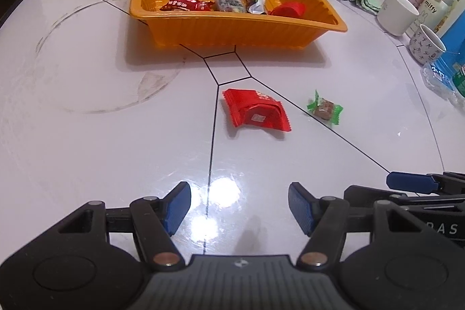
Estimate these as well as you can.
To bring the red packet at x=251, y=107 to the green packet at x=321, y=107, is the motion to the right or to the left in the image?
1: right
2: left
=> 1
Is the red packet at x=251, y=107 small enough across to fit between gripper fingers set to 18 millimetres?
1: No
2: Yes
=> 1
